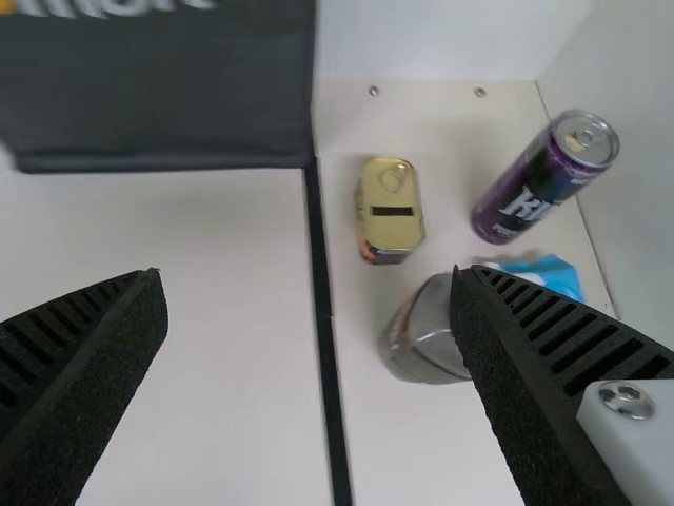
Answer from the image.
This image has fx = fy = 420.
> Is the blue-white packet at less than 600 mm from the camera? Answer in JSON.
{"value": true}
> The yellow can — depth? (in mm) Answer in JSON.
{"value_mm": 397}
